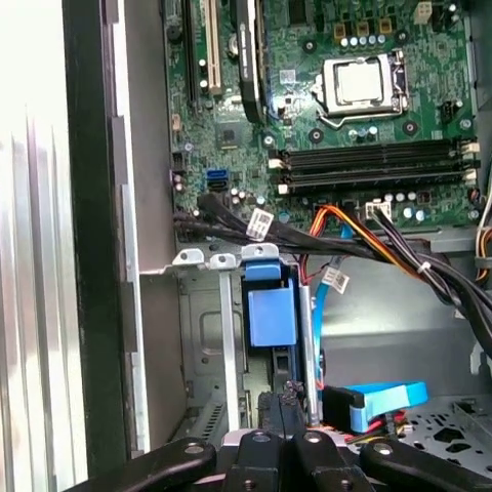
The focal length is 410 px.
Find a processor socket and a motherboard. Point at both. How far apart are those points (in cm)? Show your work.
Processor socket: pixel (362, 86), depth ≈ 32.4 cm
Motherboard: pixel (308, 105), depth ≈ 33.1 cm
Difference across the image ≈ 4.5 cm
Depth difference = 33.1 − 32.4 = 0.7 cm
Distance = √(difference across the image² + depth difference²) = √(4.5² + 0.7²) = 4.6 cm
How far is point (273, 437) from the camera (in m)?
0.11
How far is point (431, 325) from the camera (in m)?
0.34
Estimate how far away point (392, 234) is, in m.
0.28
